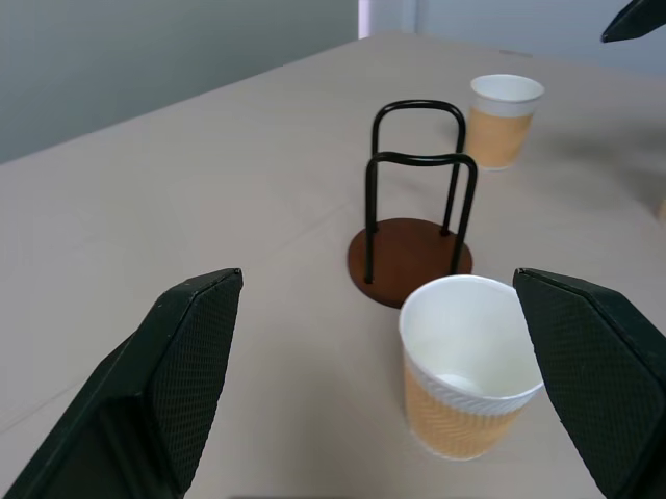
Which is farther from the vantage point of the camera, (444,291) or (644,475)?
(444,291)

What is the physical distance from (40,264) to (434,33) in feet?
3.397

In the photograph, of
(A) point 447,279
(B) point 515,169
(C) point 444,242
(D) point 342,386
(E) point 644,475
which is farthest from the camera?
(B) point 515,169

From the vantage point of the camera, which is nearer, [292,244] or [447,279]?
[447,279]

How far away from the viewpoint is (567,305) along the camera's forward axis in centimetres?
8.1

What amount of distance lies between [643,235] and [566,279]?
36.0 centimetres

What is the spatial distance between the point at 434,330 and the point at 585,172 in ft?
1.089

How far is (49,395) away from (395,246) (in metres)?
0.283

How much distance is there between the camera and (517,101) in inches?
15.78

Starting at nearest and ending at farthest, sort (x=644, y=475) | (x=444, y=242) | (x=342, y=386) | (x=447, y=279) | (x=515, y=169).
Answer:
(x=644, y=475) → (x=447, y=279) → (x=342, y=386) → (x=444, y=242) → (x=515, y=169)

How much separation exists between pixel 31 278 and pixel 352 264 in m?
0.291

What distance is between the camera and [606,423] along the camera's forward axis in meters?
0.068

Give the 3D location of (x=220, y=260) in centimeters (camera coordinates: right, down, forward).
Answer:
(-10.2, 0.8, 37.0)

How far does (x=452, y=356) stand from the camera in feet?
0.827

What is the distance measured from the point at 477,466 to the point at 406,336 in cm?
9.3

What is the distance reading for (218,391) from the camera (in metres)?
0.085

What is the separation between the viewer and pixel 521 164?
0.463 m

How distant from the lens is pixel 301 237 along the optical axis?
0.387 m

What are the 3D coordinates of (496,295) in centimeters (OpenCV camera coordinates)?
(8.7, 2.3, 21.7)

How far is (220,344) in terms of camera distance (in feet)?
0.284

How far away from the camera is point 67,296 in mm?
348

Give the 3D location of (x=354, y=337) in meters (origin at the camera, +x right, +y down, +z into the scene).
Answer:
(0.015, 0.062, 0.299)
